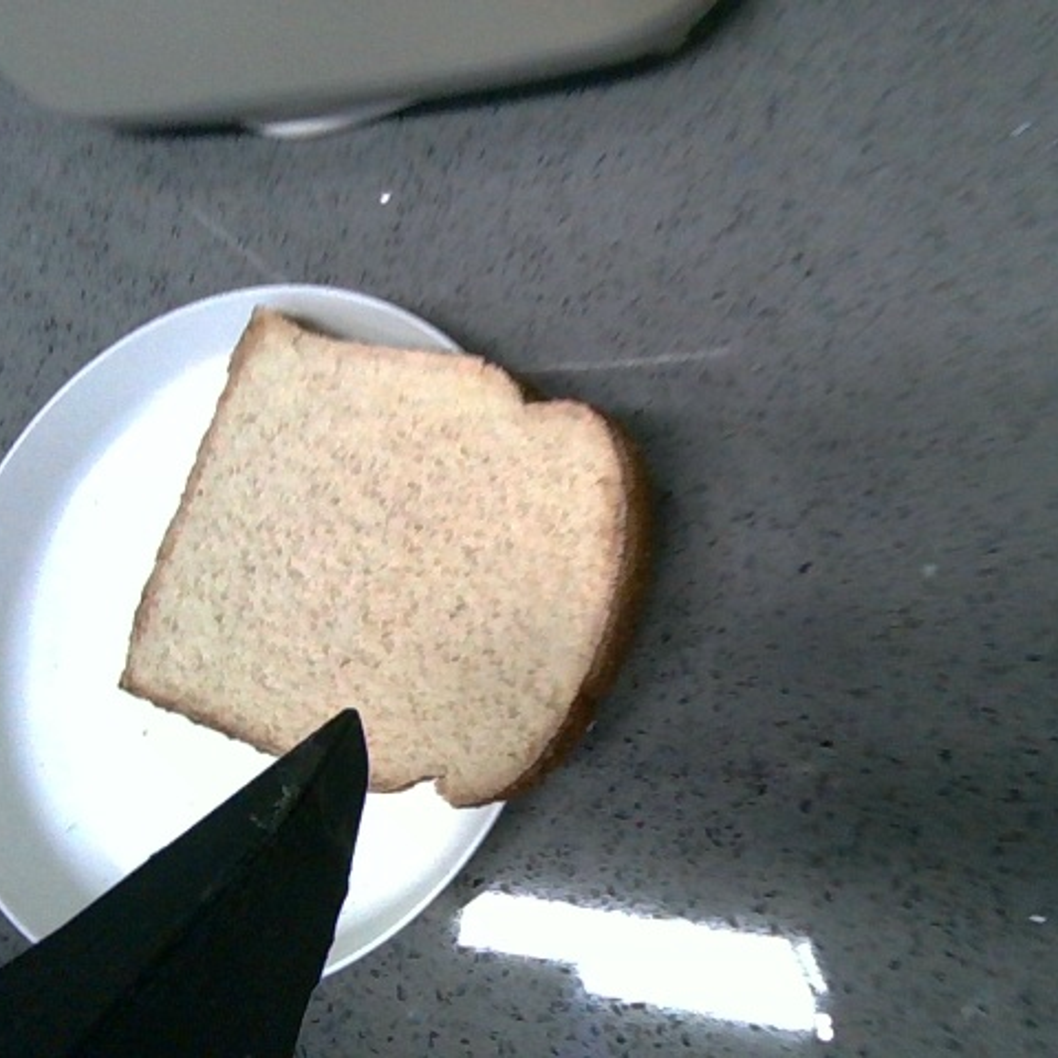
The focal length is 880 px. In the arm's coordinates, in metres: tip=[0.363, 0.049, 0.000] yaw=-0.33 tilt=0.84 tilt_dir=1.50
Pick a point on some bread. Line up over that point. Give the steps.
Bread: pixel (406, 541)
Where the gripper would land: (797, 767)
Offset right in the picture ≈ -0.086 m
Offset up in the picture ≈ 0.051 m
Picture right, in the arm's axes = (cos(yaw), sin(yaw)) = (cos(-0.33), sin(-0.33)) = (0.946, -0.324)
Picture up, in the arm's axes = (-sin(yaw), cos(yaw)) = (0.324, 0.946)
Move = offset right * picture right + offset up * picture up = -0.086 * (0.946, -0.324) + 0.051 * (0.324, 0.946) = (-0.065, 0.076) m
Target = tip + move = (0.363, 0.049) + (-0.065, 0.076) = (0.298, 0.125) m
Length of the move = sqrt((-0.065)^2 + 0.076^2) = 0.100 m
Already lined up (within 0.02 m)? 0.100 >= 0.02, so no
